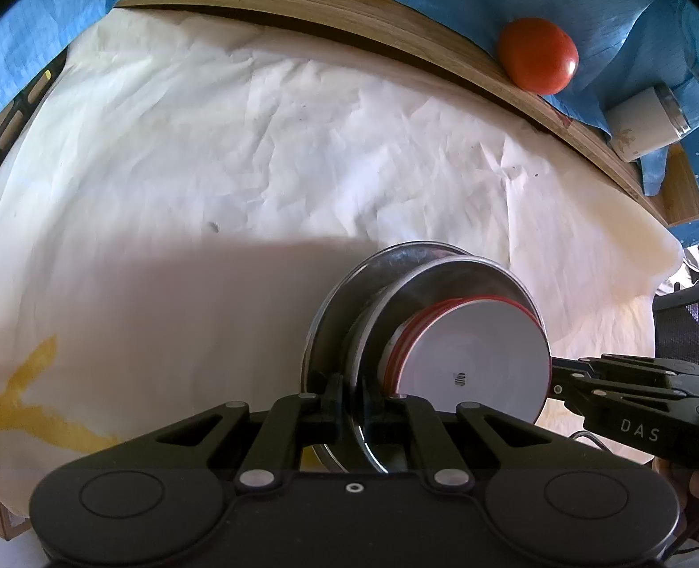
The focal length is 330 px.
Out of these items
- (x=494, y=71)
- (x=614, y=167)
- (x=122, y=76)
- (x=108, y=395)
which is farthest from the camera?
(x=614, y=167)

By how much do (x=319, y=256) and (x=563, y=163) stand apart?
298 mm

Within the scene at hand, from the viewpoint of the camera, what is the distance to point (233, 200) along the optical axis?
19.4 centimetres

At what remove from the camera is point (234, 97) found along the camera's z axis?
0.21 meters

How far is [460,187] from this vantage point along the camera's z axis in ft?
0.83

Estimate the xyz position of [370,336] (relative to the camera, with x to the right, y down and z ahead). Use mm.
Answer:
(9, 22, 142)

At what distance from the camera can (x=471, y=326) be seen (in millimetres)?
149

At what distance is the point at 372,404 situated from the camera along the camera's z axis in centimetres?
10.4

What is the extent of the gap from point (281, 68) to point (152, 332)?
0.21 metres

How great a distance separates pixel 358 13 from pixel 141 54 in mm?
176

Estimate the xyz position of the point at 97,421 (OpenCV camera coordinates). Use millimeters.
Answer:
(-145, 76, 137)

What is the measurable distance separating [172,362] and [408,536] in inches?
6.41

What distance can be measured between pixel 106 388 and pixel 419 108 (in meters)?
0.31

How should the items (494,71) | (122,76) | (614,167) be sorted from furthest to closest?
(614,167) → (494,71) → (122,76)

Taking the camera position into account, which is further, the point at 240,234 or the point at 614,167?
the point at 614,167

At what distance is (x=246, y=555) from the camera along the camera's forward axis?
3.7 centimetres

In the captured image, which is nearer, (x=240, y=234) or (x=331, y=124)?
(x=240, y=234)

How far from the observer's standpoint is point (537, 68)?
186 millimetres

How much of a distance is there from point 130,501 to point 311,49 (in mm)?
302

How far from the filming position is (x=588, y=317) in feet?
0.94

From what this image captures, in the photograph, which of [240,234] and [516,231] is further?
[516,231]

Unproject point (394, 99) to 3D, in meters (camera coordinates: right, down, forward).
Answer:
(0.037, -0.155, 0.246)

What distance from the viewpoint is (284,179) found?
208 mm
